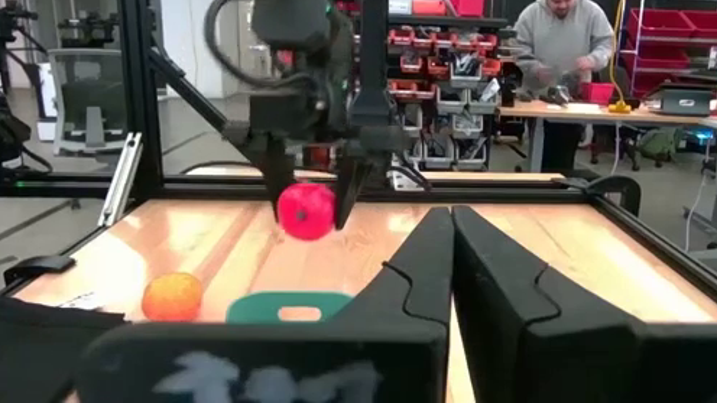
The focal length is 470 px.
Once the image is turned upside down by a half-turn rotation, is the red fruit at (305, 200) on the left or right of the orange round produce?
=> left
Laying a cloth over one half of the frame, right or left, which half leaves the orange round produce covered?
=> left
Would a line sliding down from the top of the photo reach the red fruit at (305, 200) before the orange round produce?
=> yes
